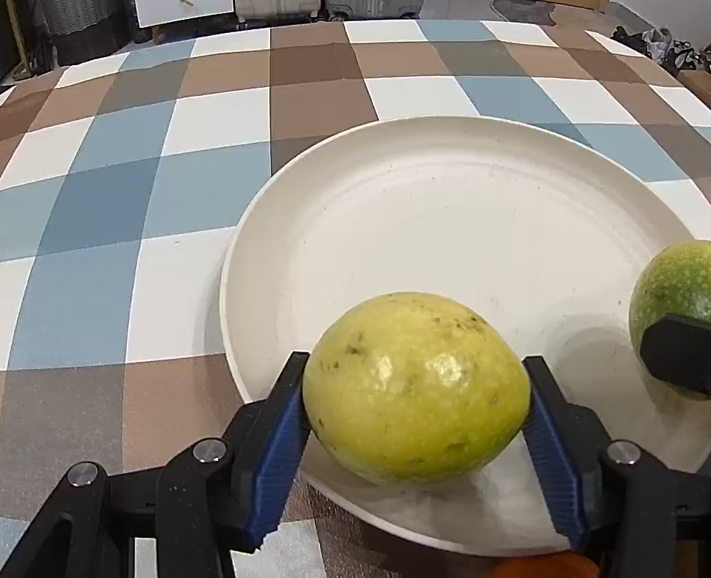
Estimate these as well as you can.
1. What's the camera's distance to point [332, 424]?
~101 millimeters
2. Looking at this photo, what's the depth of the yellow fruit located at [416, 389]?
~95 millimeters
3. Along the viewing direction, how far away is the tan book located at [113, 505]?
no tan book in view
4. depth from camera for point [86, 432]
~162 millimeters
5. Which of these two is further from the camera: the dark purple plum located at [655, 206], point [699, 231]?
not in frame
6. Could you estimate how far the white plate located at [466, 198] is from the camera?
~237 millimeters
